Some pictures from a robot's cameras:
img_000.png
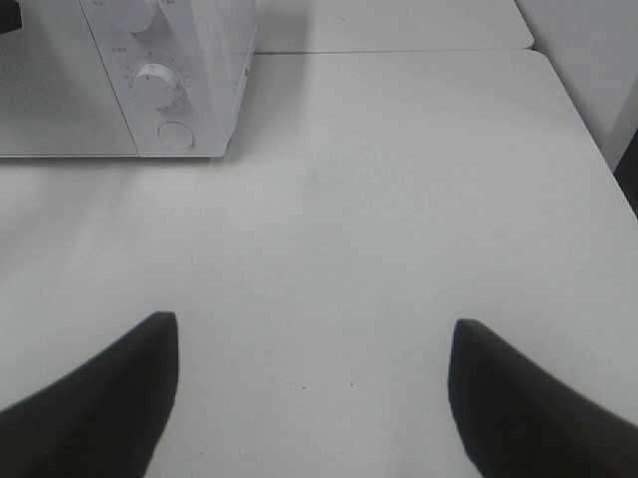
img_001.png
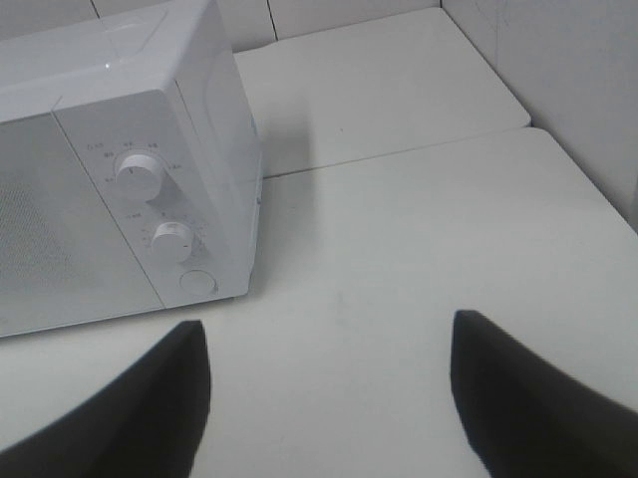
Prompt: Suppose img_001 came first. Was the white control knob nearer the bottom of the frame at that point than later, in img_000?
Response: yes

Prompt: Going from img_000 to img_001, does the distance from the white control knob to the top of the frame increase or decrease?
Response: increase

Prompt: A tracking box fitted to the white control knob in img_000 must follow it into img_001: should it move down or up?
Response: down

